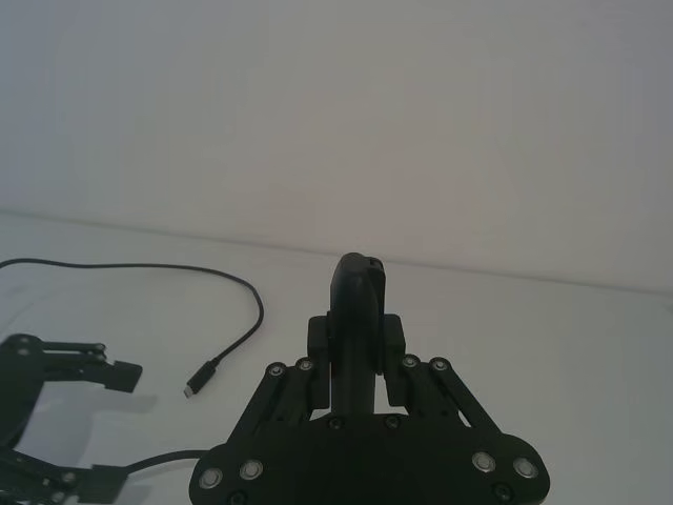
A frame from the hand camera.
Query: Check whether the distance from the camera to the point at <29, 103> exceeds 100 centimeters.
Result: no
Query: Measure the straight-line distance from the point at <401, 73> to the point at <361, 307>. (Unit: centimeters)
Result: Around 35.2 centimeters.
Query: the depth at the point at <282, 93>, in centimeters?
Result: Maybe 46.0 centimeters.
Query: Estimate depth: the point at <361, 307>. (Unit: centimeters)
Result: Estimated at 15.2 centimeters.
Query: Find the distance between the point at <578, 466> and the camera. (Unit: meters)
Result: 0.279 meters.
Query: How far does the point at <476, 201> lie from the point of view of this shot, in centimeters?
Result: The depth is 48.4 centimeters.
